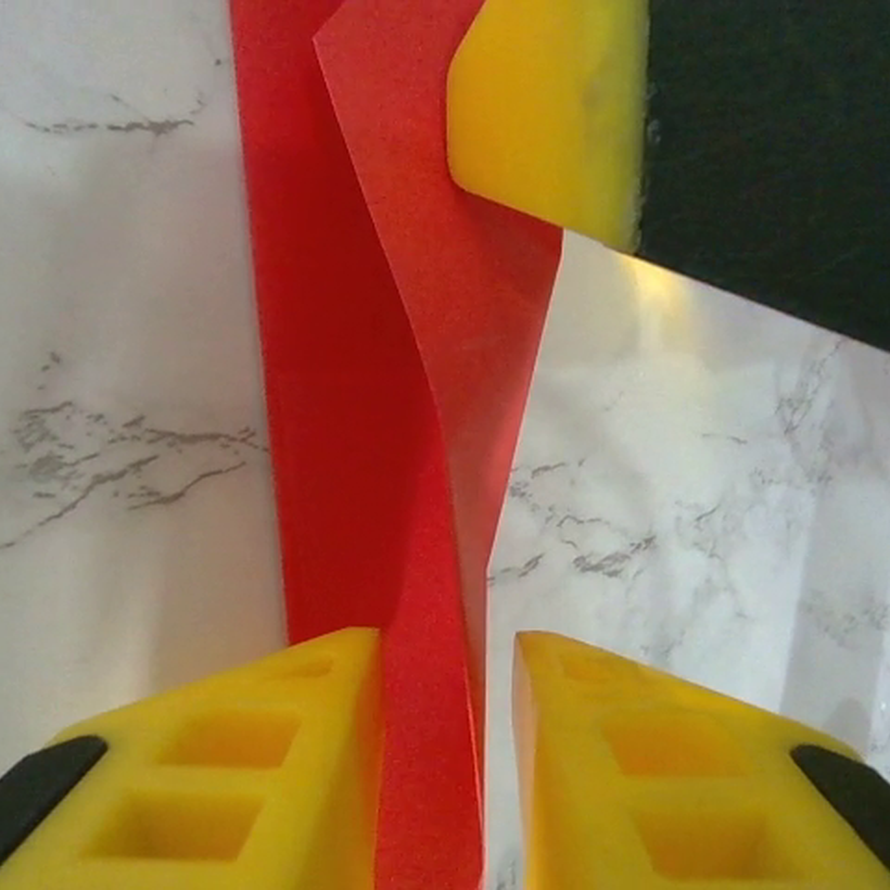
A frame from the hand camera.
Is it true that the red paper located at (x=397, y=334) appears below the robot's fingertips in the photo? No.
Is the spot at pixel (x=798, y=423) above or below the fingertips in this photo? The spot at pixel (x=798, y=423) appears above the fingertips in the photo.
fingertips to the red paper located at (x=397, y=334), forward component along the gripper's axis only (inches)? Close to 1.0 inches.
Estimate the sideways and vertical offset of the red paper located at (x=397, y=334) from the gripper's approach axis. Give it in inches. Move 0.3 inches left and 1.4 inches up.
